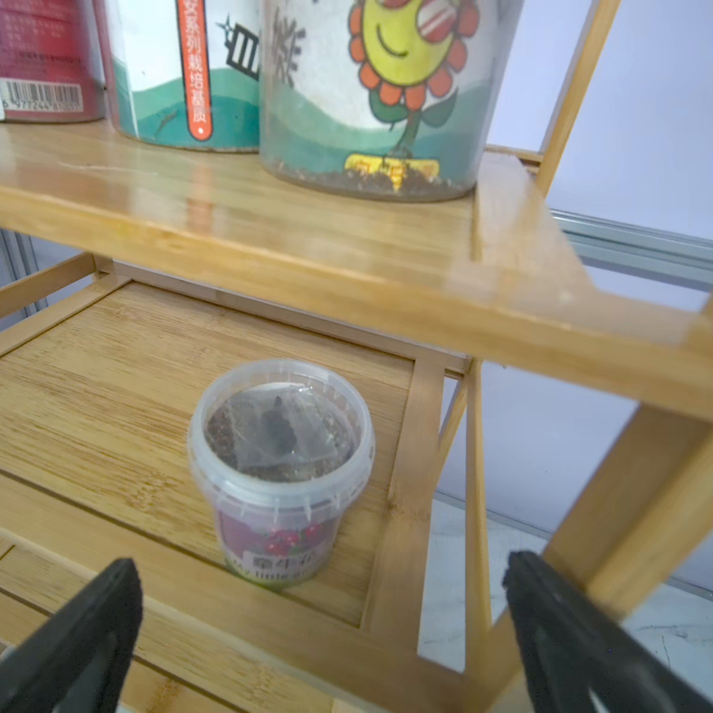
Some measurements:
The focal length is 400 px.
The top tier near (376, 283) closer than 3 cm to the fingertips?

nope

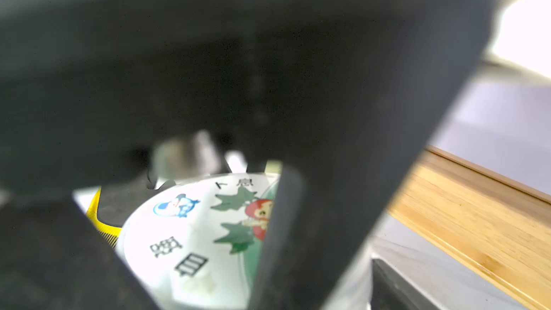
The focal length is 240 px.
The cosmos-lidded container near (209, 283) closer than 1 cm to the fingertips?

nope

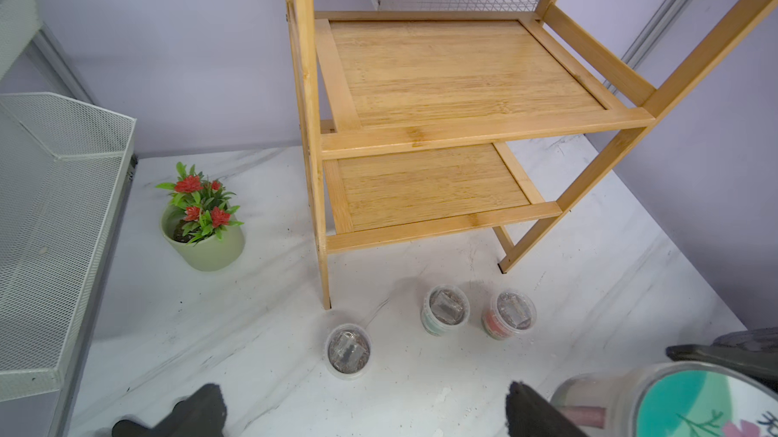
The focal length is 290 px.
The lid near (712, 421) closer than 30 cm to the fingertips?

yep

